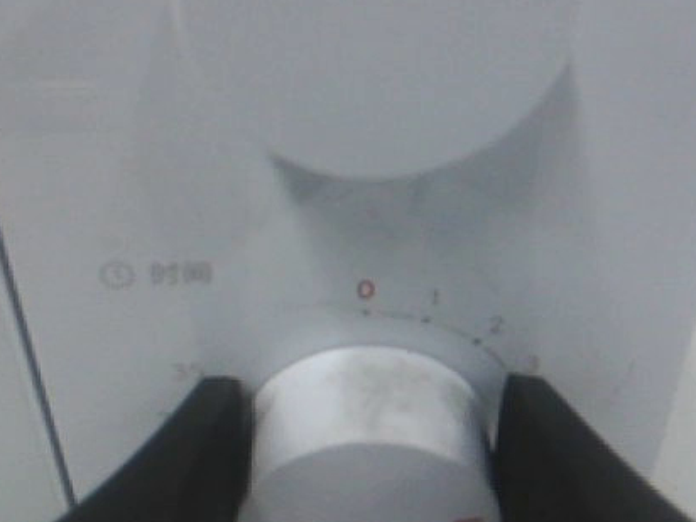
1. Pixel [494, 103] is less than 12cm from camera, true?
yes
2. pixel [467, 31] further from lens than the timer knob at [369, 453]
no
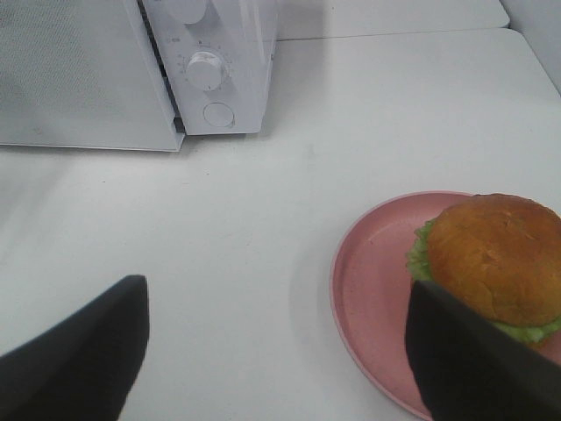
3. Pixel [241, 105] is less than 95cm from camera, true?
yes
4. the pink plate at [368, 289] further from lens than pixel [74, 96]
no
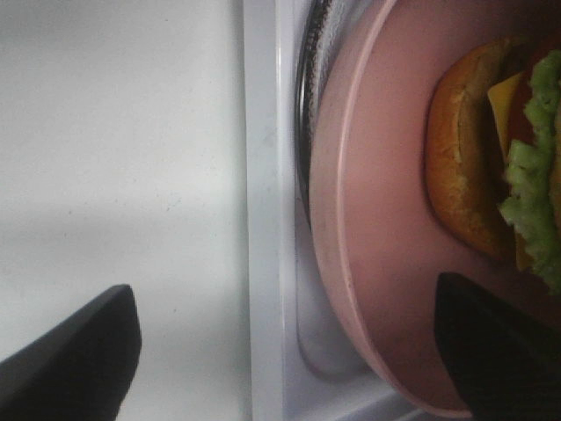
5. Pixel [518, 199] is less than 30cm from camera, true?
yes
6. pixel [18, 360] further from lens than pixel [530, 225]
no
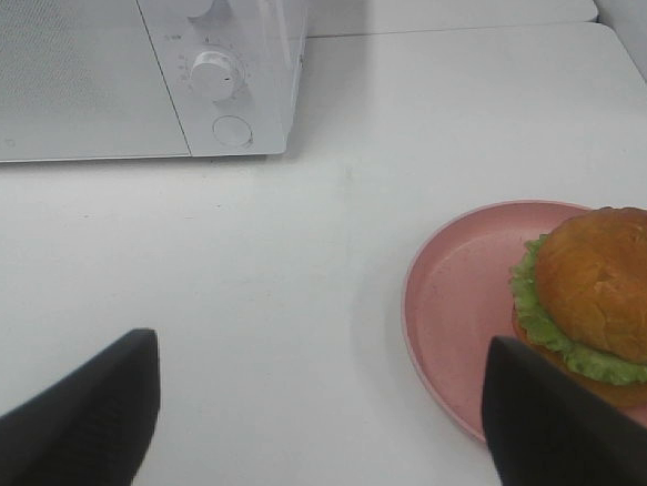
7. The round pink plate at [460, 282] is less than 90cm from camera, true?
yes
8. the glossy brown-bunned burger at [609, 293] further from lens than pixel [244, 404]
no
